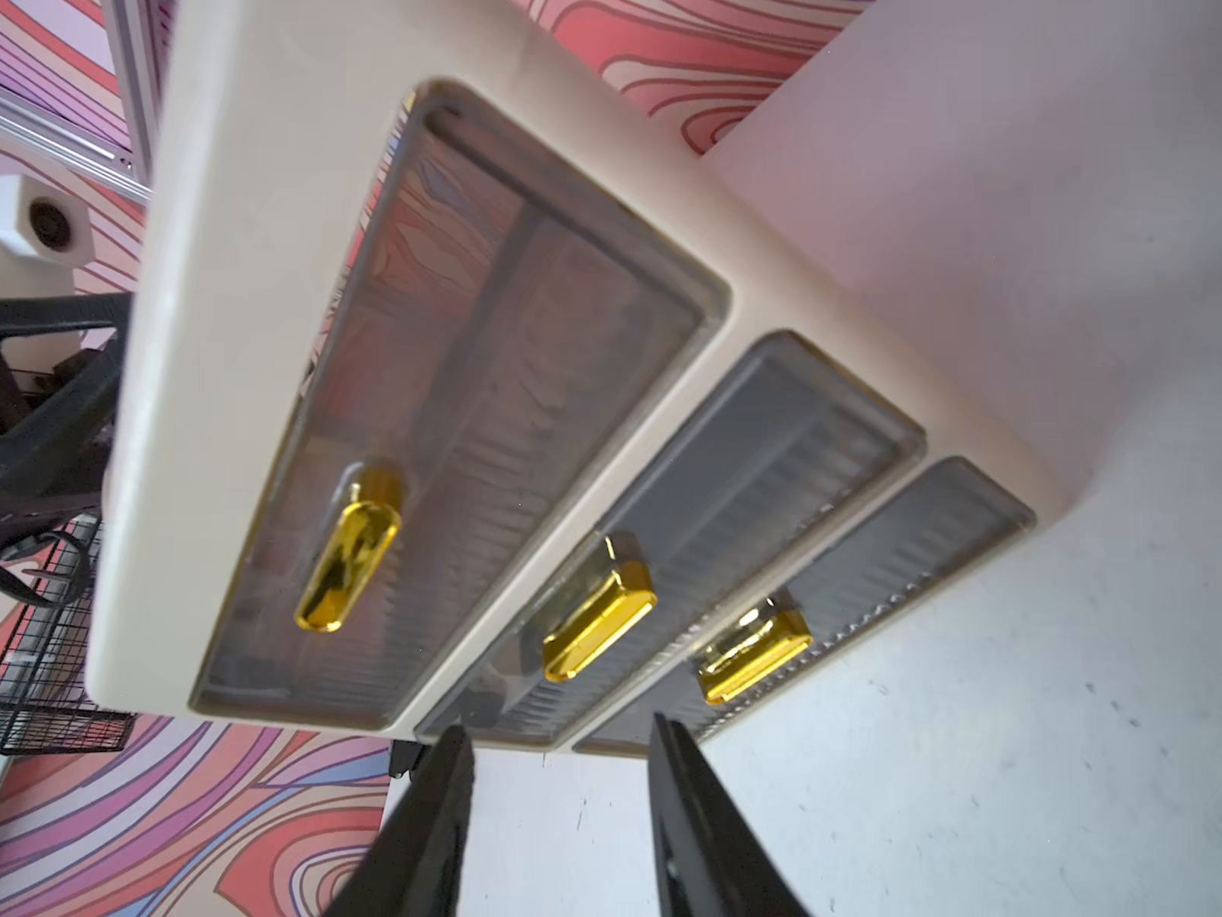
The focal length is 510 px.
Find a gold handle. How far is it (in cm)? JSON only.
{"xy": [350, 547], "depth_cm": 12.0}
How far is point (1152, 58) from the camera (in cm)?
19.9
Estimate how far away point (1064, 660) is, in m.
0.168
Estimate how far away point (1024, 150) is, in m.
0.227
